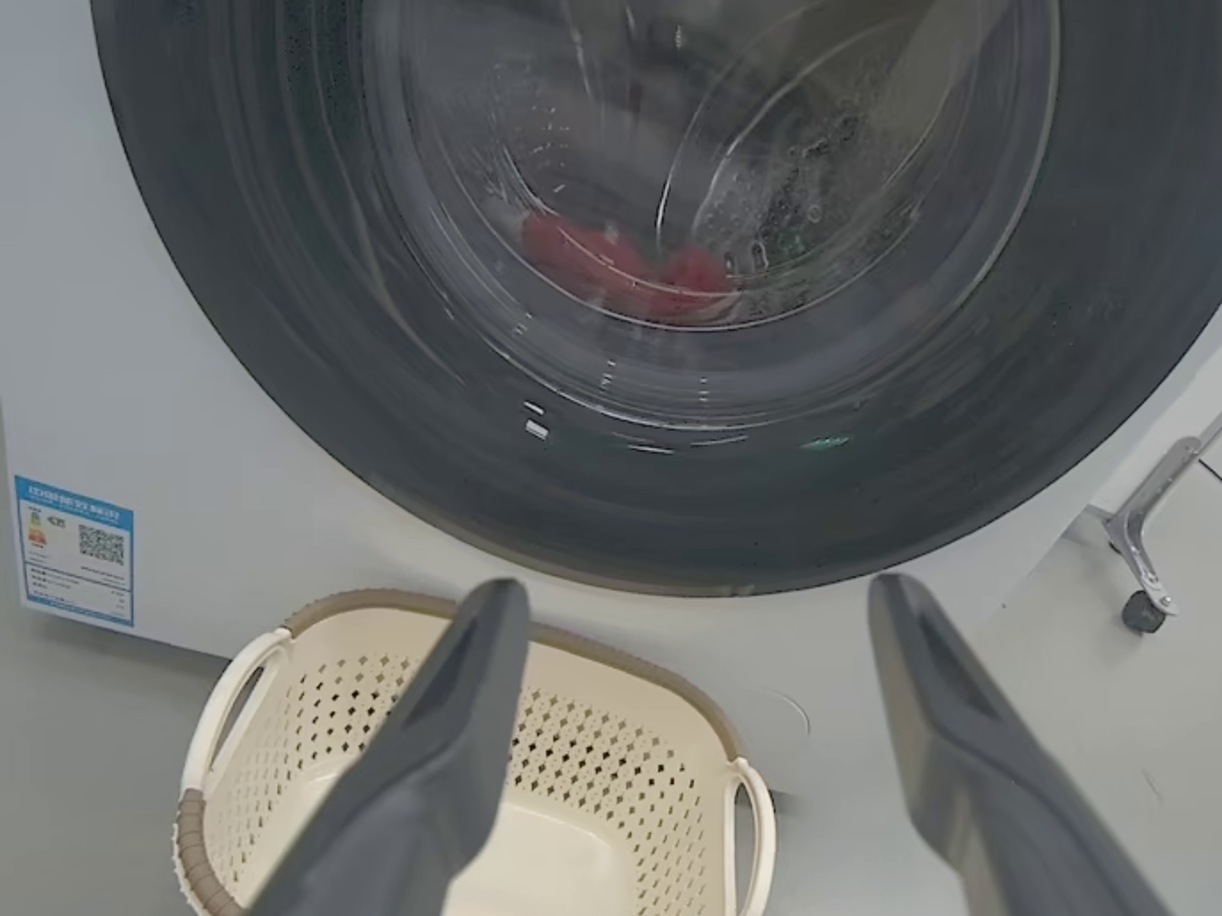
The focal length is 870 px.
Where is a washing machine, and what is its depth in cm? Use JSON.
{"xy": [655, 198], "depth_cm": 41.6}
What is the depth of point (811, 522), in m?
0.415
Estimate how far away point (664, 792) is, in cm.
53.1
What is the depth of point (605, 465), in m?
0.419
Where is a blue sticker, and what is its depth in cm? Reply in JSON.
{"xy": [79, 532], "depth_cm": 48.3}
